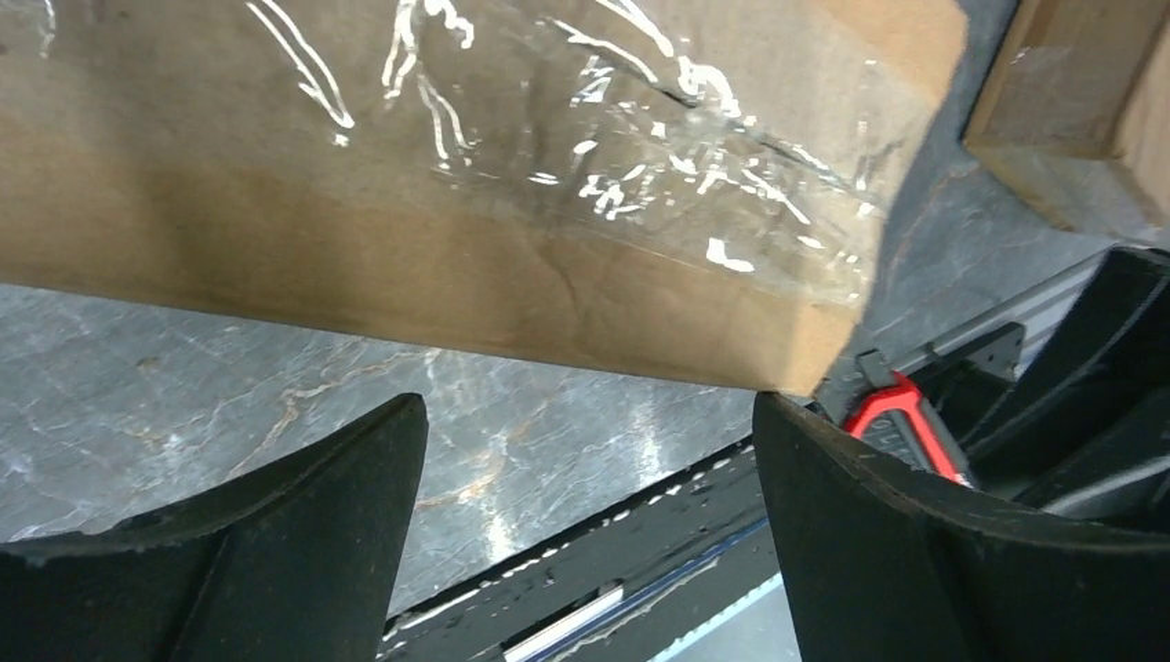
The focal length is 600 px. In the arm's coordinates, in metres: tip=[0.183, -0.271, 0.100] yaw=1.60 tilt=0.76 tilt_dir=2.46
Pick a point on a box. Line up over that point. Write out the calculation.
Box: at (1069, 120)
Spot straight below the gripper: (460, 316)
Gap right in the image: about 0.313 m
Gap up in the image: about 0.068 m
Image right, in the arm's axes = (cos(yaw), sin(yaw)) = (cos(1.60), sin(1.60)) = (-0.029, 1.000)
Image up, in the arm's axes = (-sin(yaw), cos(yaw)) = (-1.000, -0.029)
Move = gap right * image right + gap up * image up = 0.313 * (-0.029, 1.000) + 0.068 * (-1.000, -0.029) = (-0.077, 0.311) m
New position = tip + move = (0.183, -0.271) + (-0.077, 0.311) = (0.106, 0.040) m
Length of the move = sqrt((-0.077)^2 + 0.311^2) = 0.320 m
Lined up before the move (within 0.02 m)? 0.320 >= 0.02, so no
